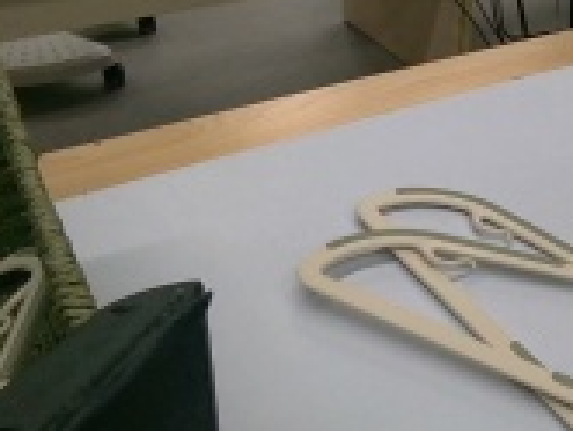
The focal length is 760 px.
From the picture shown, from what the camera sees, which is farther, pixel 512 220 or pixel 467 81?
pixel 467 81

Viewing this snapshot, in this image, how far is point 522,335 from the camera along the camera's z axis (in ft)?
1.093

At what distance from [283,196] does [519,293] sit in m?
0.152

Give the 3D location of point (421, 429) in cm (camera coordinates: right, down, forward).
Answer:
(5.4, 8.6, 29.6)

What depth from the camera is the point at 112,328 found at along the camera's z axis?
0.090m

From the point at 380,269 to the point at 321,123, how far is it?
0.195m

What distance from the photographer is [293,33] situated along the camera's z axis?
2.219 metres

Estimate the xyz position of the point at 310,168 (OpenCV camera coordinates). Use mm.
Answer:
(17, -28, 467)

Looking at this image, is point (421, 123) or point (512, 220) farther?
point (421, 123)

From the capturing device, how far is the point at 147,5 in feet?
4.941

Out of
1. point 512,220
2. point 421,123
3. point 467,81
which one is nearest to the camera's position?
point 512,220

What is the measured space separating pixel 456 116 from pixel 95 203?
23.4cm

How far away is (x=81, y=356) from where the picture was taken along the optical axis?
0.271ft

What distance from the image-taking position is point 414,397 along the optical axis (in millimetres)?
311

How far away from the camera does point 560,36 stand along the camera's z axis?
66.0cm

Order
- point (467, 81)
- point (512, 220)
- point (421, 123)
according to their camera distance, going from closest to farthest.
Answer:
point (512, 220) < point (421, 123) < point (467, 81)

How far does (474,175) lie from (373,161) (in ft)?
0.207

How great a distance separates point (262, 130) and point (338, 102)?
0.066m

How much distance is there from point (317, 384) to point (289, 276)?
76 millimetres

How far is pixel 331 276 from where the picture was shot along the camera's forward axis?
385mm

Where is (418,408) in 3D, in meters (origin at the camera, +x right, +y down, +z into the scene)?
(0.054, 0.080, 0.306)

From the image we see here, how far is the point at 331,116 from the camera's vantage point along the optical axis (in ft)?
1.842
